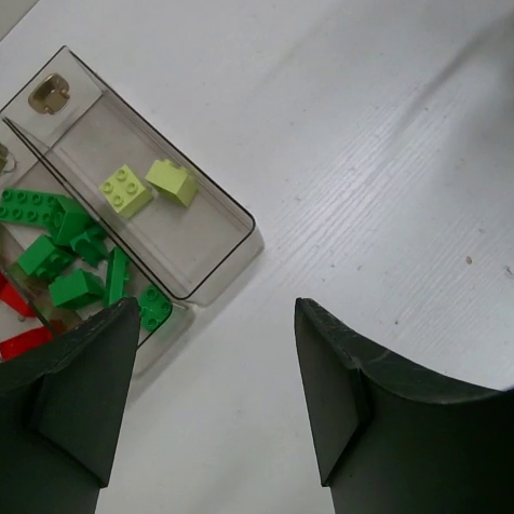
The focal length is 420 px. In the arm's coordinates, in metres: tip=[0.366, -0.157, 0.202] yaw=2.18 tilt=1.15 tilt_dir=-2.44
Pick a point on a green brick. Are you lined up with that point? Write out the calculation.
Green brick: at (173, 179)
Where the gripper would land if lowered vertically: (275, 340)
Offset right in the picture ≈ -0.072 m
Offset up in the picture ≈ 0.124 m
Picture right, in the arm's axes = (cos(yaw), sin(yaw)) = (cos(2.18), sin(2.18)) = (-0.572, 0.820)
Picture up, in the arm's axes = (-sin(yaw), cos(yaw)) = (-0.820, -0.572)
Move = offset right × picture right + offset up × picture up = -0.072 × (-0.572, 0.820) + 0.124 × (-0.820, -0.572) = (-0.060, -0.130) m
Target = tip + move = (0.366, -0.157) + (-0.060, -0.130) = (0.306, -0.287) m
Distance to move = √((-0.060)² + (-0.130)²) = 0.143 m
Lined up (within 0.02 m)? 0.143 ≥ 0.02, so no
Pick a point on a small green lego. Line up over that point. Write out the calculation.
Small green lego: at (126, 194)
Where the gripper would land if lowered vertically: (275, 340)
Offset right in the picture ≈ -0.117 m
Offset up in the picture ≈ 0.121 m
Picture right, in the arm's axes = (cos(yaw), sin(yaw)) = (cos(2.18), sin(2.18)) = (-0.572, 0.820)
Picture up, in the arm's axes = (-sin(yaw), cos(yaw)) = (-0.820, -0.572)
Move = offset right × picture right + offset up × picture up = -0.117 × (-0.572, 0.820) + 0.121 × (-0.820, -0.572) = (-0.032, -0.165) m
Target = tip + move = (0.366, -0.157) + (-0.032, -0.165) = (0.334, -0.322) m
Distance to move = √((-0.032)² + (-0.165)²) = 0.168 m
Lined up before the move (within 0.02 m)? 0.168 ≥ 0.02, so no
